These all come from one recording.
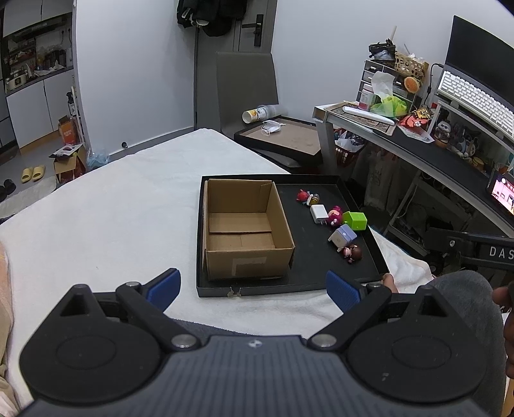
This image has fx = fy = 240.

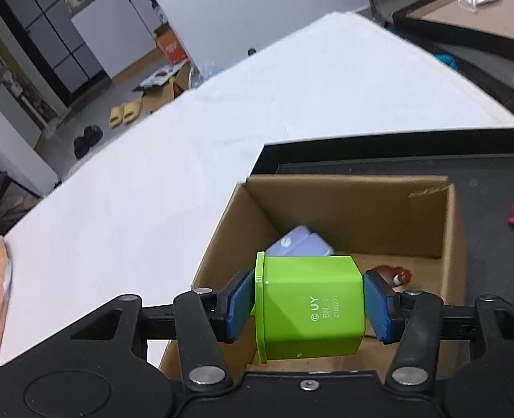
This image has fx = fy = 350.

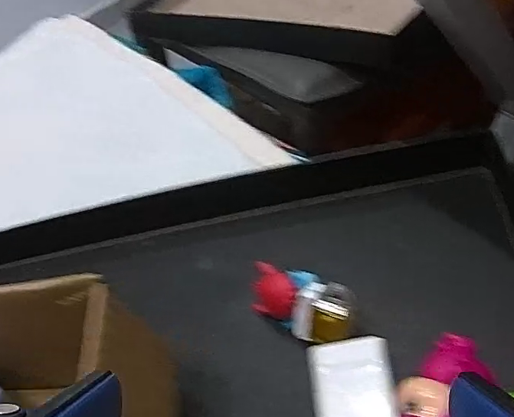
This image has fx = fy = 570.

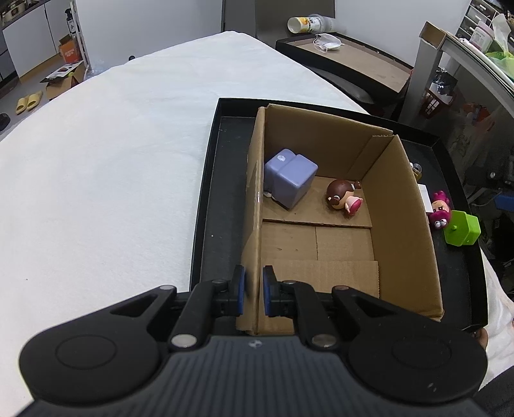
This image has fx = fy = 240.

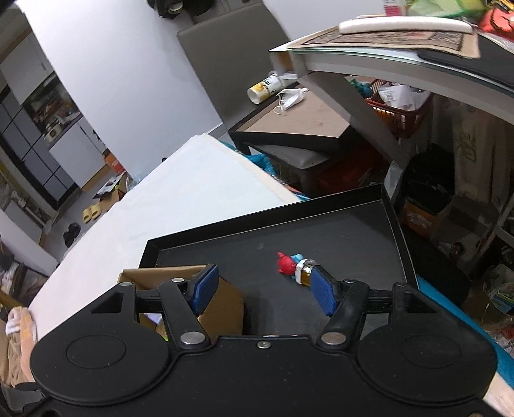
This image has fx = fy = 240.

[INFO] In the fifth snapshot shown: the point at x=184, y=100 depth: 142 cm
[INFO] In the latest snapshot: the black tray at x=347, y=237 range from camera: 30 cm
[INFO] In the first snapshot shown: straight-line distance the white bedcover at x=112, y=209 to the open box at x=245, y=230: 37 cm
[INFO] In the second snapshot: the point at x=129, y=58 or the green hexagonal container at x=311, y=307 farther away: the point at x=129, y=58
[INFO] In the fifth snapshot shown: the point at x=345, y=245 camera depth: 29 cm
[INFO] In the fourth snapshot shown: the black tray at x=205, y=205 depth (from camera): 26 cm
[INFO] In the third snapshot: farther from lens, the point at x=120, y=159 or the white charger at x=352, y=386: the point at x=120, y=159
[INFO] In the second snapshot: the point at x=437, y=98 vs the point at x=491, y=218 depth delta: 11 cm
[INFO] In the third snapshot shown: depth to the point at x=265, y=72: 52 cm
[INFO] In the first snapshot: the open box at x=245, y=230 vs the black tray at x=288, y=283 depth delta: 8 cm
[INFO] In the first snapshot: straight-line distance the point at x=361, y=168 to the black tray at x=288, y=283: 82 cm
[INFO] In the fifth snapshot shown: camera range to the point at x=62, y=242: 171 cm
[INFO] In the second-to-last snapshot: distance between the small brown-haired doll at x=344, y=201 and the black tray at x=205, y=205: 15 cm
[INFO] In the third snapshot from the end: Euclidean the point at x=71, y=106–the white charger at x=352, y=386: 40 cm
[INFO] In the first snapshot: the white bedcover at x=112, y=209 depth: 57 cm
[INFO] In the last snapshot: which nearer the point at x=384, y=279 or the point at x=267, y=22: the point at x=384, y=279
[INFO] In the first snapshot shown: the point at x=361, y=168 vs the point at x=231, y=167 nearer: the point at x=231, y=167
